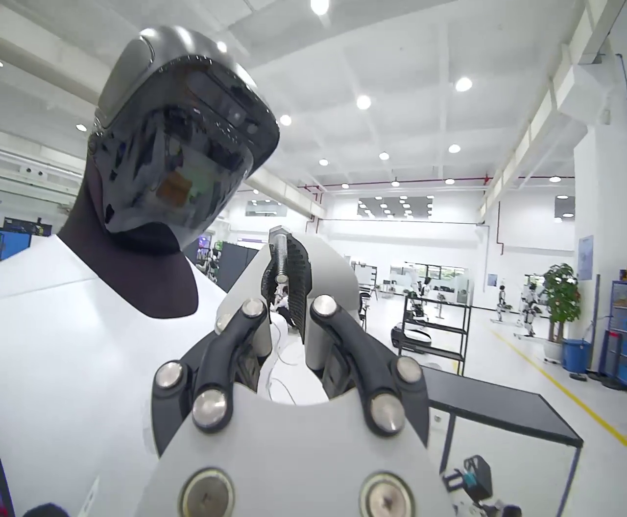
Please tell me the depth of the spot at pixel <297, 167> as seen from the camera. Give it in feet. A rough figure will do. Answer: About 23 feet from the camera.
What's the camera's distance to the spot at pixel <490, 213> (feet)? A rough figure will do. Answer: Approximately 20 feet.
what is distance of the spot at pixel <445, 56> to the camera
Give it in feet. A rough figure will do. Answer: Approximately 11 feet.
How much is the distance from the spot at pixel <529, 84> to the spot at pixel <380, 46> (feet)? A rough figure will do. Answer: approx 8 feet
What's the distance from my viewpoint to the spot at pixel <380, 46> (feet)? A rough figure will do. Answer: 11 feet.
